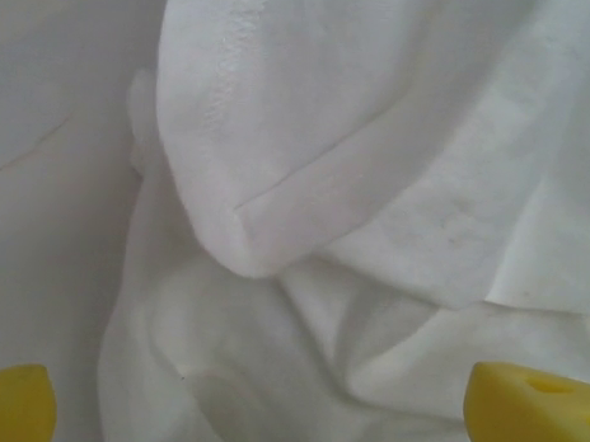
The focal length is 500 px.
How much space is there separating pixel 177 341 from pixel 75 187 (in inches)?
4.86

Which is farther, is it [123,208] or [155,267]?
[123,208]

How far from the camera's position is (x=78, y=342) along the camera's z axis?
20.9 cm

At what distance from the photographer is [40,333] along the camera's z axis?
0.690ft

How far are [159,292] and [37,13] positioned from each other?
26.7cm

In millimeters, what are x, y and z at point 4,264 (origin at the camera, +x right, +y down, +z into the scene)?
(-139, 21, 227)

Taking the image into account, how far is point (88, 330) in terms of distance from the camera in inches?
8.33

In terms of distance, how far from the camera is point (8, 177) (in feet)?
0.84

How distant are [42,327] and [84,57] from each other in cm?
18.0

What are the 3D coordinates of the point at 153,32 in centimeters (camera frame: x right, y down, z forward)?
(-9.4, -12.6, 32.1)

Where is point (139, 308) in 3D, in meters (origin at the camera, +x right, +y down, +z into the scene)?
(-0.054, 0.030, 0.171)

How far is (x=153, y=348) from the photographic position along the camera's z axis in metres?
0.17

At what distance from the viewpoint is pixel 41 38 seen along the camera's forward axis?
12.46 inches

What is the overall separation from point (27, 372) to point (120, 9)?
0.31 metres

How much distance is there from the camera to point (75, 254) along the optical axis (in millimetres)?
231

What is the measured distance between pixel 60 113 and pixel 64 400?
16.6 cm

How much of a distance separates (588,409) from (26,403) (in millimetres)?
88

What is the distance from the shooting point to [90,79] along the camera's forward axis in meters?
0.30

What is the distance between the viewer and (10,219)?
24.1cm
